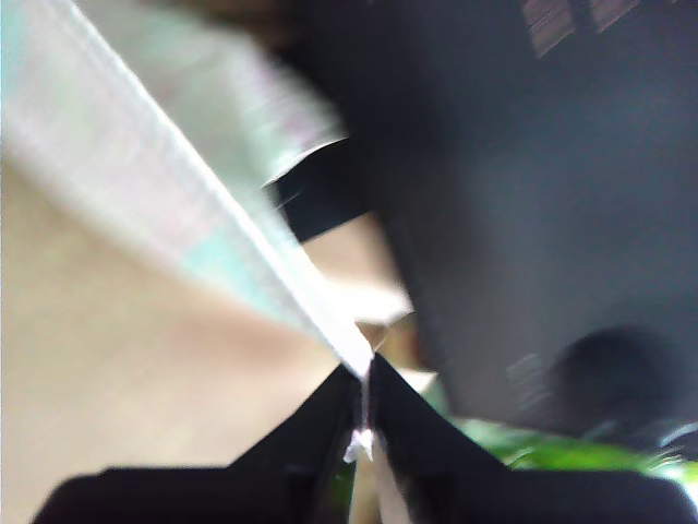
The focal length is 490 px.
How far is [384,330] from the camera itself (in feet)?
1.778

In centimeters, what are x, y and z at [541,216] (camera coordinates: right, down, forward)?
(11.8, -3.1, 31.5)

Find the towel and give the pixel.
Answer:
[165,195]

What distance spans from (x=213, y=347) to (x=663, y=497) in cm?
41.1

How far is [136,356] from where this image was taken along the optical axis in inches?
15.35

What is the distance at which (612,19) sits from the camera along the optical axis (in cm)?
25.3

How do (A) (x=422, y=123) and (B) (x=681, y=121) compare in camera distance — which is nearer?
(B) (x=681, y=121)

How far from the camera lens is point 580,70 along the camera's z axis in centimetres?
27.0

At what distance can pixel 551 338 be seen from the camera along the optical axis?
343 millimetres

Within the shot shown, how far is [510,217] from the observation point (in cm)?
32.7

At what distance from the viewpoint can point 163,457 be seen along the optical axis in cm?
39.7

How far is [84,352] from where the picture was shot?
0.367 m

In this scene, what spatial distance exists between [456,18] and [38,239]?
1.047 feet

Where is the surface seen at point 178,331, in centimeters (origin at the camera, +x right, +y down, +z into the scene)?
(-14.8, 5.5, 41.1)

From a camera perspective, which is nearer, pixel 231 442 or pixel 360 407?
pixel 360 407

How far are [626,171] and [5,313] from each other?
404mm

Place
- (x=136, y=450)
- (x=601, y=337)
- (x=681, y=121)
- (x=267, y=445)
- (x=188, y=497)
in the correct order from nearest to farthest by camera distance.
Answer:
(x=188, y=497)
(x=267, y=445)
(x=681, y=121)
(x=601, y=337)
(x=136, y=450)

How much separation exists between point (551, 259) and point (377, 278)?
9.97 inches
